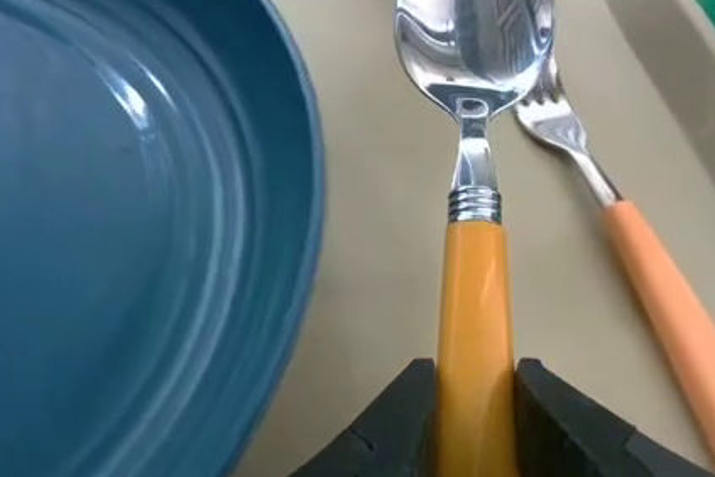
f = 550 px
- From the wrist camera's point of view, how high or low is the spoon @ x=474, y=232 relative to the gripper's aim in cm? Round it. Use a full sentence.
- In the eye-in-hand camera, the up/down gap between the gripper's aim and the spoon @ x=474, y=232 is 3 centimeters up.
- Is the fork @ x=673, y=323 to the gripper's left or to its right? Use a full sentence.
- Measured against the claw, the fork @ x=673, y=323 lies right.
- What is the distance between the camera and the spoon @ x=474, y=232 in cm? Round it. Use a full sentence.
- The estimated depth of the spoon @ x=474, y=232 from the camera is 11 centimeters.
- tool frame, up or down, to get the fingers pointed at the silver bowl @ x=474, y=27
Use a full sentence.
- In the gripper frame, pointing straight at the silver bowl @ x=474, y=27 requires the gripper to move up.
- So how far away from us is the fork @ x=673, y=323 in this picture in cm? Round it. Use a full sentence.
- The camera depth at the fork @ x=673, y=323 is 16 centimeters.
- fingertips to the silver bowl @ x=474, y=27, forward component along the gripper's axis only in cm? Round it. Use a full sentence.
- The axial distance from the jaws to the silver bowl @ x=474, y=27 is 5 centimeters.
